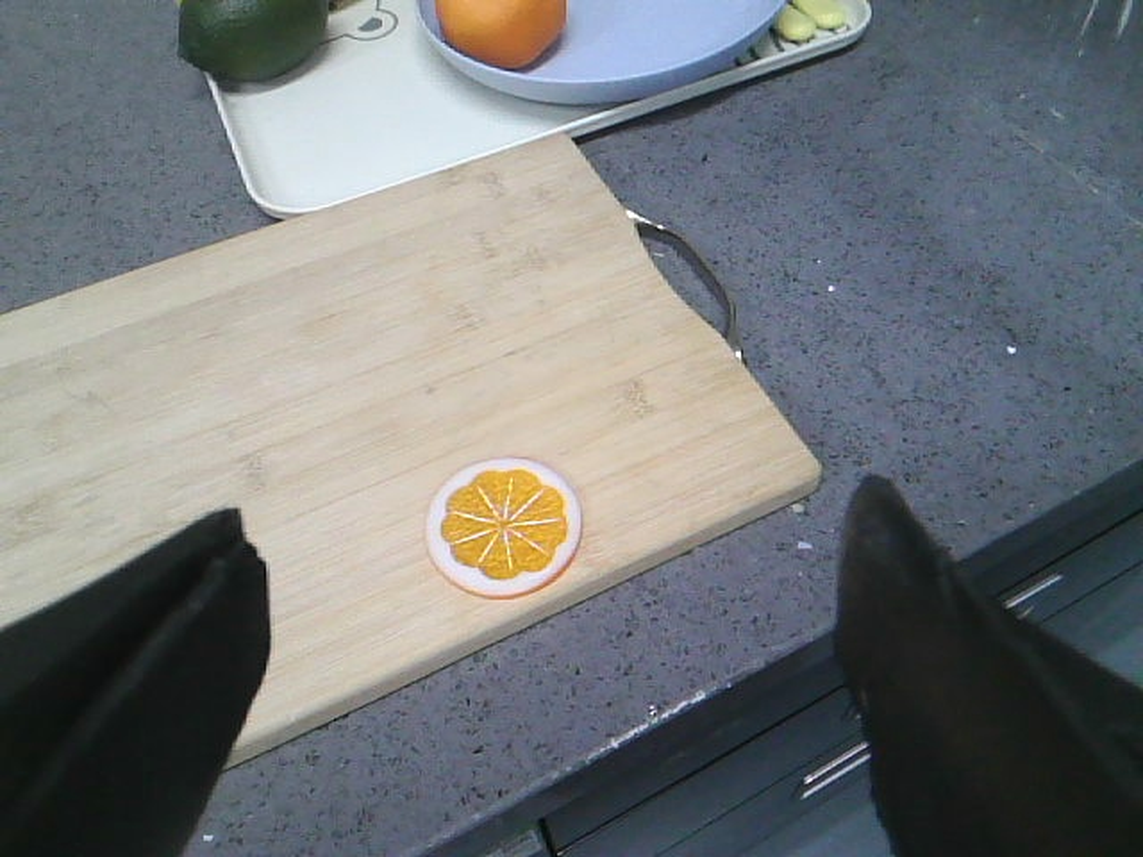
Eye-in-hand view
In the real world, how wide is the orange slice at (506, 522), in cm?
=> 5.8 cm.
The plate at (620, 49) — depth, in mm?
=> 536 mm.
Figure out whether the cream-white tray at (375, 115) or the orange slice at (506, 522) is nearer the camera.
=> The orange slice.
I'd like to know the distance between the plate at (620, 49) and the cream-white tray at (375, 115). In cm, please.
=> 15.3 cm.
